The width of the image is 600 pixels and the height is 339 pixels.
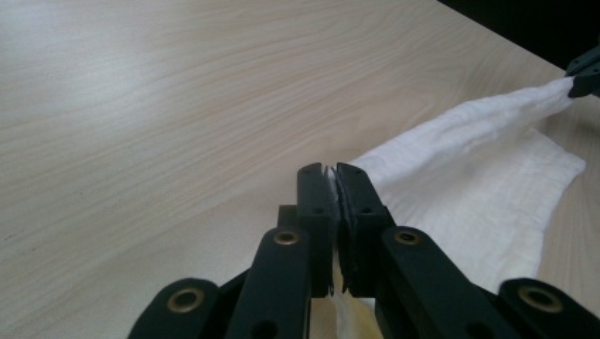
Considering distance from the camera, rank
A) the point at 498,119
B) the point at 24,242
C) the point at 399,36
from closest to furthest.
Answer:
1. the point at 24,242
2. the point at 498,119
3. the point at 399,36

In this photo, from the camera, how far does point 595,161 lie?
0.297m

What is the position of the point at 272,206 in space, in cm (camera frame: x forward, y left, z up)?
(16.9, 1.4, -2.1)

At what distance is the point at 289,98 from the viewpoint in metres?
0.236

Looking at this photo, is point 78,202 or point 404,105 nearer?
point 78,202

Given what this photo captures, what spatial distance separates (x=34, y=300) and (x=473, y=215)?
0.765ft

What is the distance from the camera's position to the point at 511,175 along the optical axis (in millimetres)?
236

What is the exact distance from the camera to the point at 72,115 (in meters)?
0.174

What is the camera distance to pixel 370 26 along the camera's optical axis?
0.367 meters

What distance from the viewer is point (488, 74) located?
369 millimetres

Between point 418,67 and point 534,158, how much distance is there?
143mm

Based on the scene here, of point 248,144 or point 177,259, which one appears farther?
point 248,144

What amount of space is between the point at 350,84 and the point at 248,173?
14.1 centimetres

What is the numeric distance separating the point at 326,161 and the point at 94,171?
0.131 m

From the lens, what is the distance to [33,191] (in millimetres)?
141

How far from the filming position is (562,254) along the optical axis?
8.01 inches

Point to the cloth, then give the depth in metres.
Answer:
[480, 175], 0.227 metres

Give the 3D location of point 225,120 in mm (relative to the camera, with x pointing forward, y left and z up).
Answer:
(202, 48, 32)
